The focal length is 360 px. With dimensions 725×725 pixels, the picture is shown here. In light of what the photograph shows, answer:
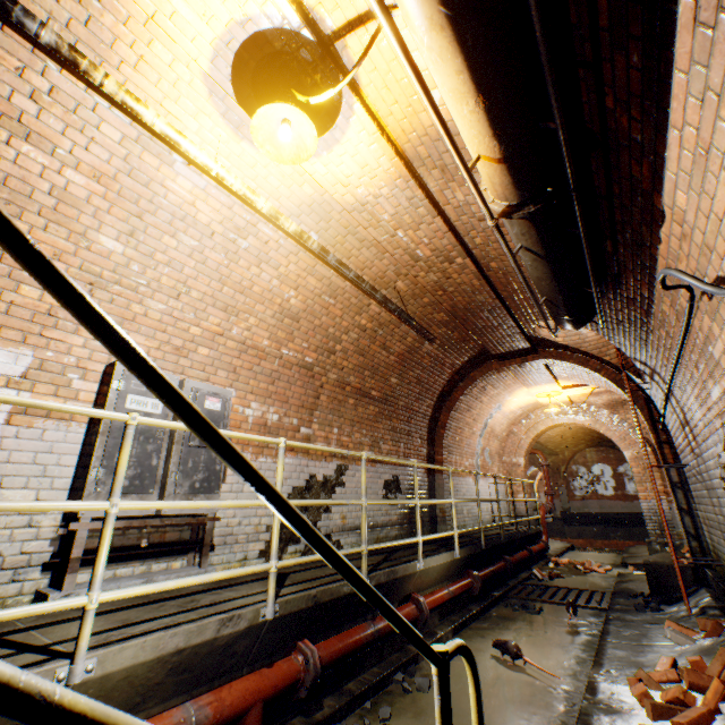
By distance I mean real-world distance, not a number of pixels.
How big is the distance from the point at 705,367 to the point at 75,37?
5.29m

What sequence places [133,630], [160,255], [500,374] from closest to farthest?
[133,630], [160,255], [500,374]

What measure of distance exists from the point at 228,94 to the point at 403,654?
568 centimetres

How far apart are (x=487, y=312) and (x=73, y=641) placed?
6.16 m

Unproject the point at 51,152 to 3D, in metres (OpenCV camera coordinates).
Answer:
(-2.41, -1.63, 2.81)

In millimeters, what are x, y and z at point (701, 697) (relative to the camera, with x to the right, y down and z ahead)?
(2684, 2648, 2867)

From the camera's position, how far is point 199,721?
2227mm

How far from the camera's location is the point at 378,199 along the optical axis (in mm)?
3895

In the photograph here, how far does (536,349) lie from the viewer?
810cm

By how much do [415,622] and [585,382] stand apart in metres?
7.90

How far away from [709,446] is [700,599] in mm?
2983

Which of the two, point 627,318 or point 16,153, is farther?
point 627,318

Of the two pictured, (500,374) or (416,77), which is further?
(500,374)

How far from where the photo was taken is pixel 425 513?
26.1 feet

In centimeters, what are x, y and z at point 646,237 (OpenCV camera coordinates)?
(215, -95, 275)

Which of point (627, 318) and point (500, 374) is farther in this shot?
point (500, 374)

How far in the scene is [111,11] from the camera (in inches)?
96.0

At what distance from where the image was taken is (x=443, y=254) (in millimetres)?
4766

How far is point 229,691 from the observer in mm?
2447

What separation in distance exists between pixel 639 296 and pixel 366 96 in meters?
3.22

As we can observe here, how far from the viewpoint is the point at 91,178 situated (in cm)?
302

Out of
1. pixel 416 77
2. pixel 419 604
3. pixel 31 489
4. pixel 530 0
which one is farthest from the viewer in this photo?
pixel 419 604

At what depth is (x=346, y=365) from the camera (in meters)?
6.02
